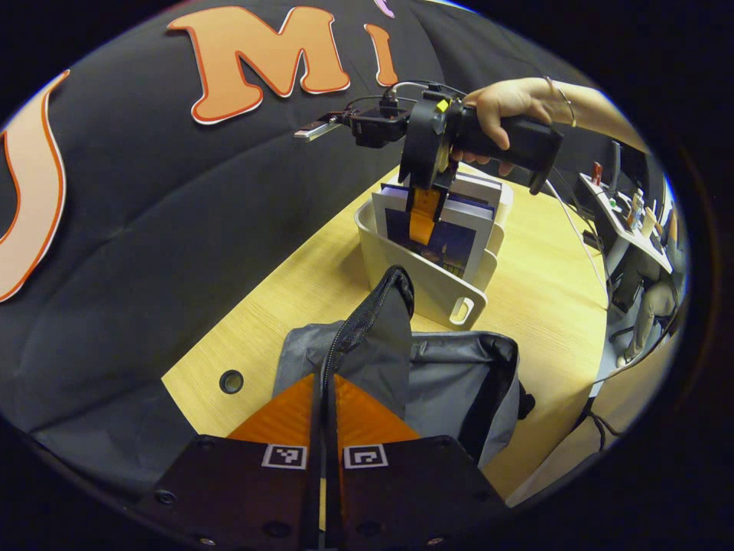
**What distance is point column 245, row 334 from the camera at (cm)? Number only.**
44.9

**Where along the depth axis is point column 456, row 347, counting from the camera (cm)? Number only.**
36.6

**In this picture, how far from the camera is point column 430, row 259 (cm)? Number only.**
37.8

